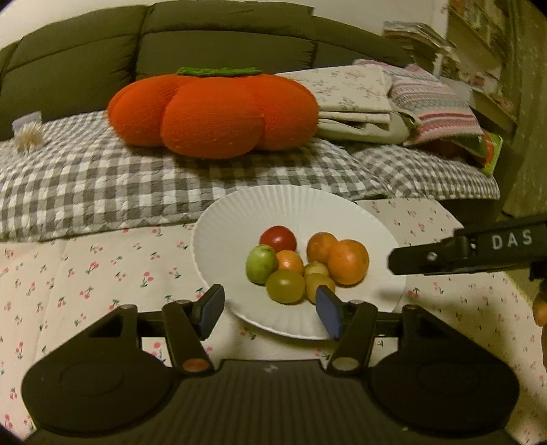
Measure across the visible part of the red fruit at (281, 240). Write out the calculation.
Actual span: about 3.6 cm
Opposite edges: (264, 231), (296, 248)
Apparent span = sqrt((296 - 264)^2 + (248 - 231)^2) = 36 px
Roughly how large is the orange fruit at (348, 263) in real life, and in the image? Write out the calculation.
Actual span: about 4.2 cm
Opposite edges: (343, 284), (354, 240)
Apparent span = sqrt((354 - 343)^2 + (284 - 240)^2) = 45 px
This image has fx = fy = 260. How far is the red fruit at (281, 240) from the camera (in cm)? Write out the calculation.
Depth = focal length * actual span / apparent span = 260 * 3.6 / 36 = 26.0 cm
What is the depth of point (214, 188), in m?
0.312
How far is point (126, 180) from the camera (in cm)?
27.9
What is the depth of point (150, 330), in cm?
8.9
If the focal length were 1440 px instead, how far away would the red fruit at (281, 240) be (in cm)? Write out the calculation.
Depth = focal length * actual span / apparent span = 1440 * 3.6 / 36 = 144.0 cm
